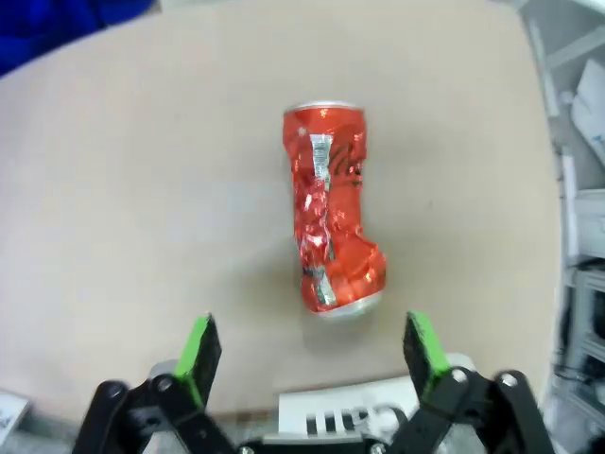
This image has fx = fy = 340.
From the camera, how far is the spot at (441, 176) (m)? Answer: ~0.235 metres.
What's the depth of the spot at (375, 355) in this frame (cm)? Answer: ~24.5 centimetres.
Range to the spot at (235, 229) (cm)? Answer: ~23.7 centimetres.
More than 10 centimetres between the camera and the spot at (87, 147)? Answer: Yes.
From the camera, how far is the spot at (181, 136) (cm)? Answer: ~23.3 centimetres.
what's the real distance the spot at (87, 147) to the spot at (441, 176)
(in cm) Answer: ~27.7 centimetres.
